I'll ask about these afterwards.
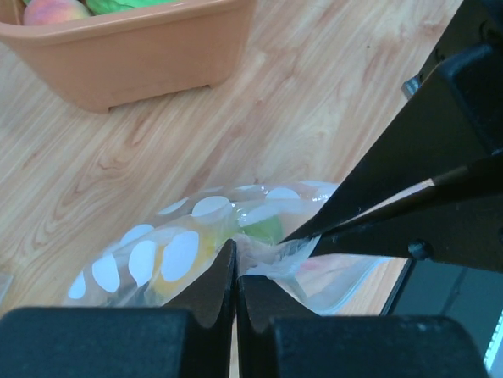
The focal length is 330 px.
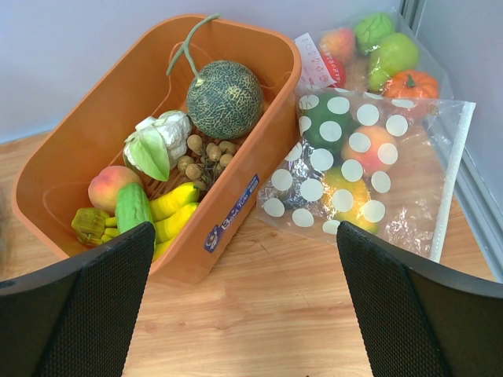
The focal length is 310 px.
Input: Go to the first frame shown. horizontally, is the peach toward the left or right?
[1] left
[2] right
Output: [1] left
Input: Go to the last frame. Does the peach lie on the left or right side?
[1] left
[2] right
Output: [2] right
